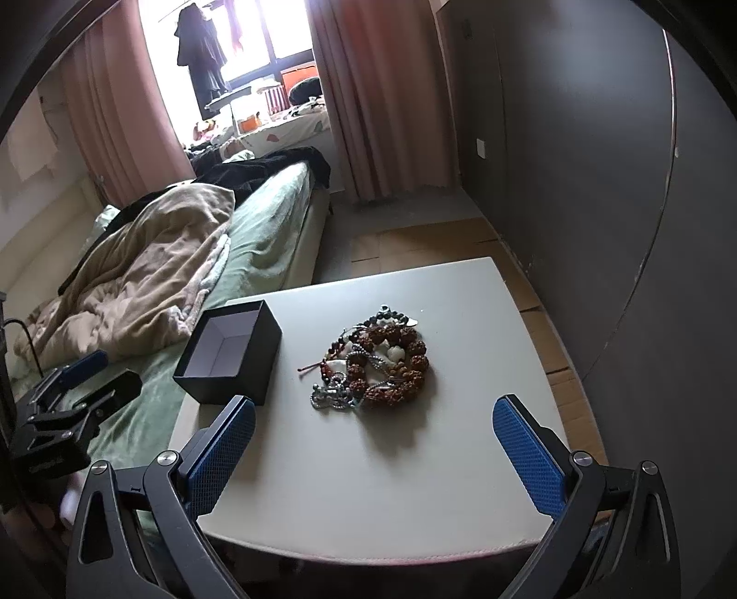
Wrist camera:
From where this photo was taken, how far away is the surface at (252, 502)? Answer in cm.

Somewhere near 21.0 centimetres.

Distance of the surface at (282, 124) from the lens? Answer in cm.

That's 133.7 centimetres.

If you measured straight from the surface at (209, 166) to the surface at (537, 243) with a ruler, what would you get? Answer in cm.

It's about 187.2 centimetres.

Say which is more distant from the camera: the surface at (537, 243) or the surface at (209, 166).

The surface at (209, 166) sits farther back.

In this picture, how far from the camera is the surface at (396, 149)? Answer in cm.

Its depth is about 137.9 centimetres.

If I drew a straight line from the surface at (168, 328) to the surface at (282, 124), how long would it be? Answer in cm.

Roughly 150.0 centimetres in a straight line.

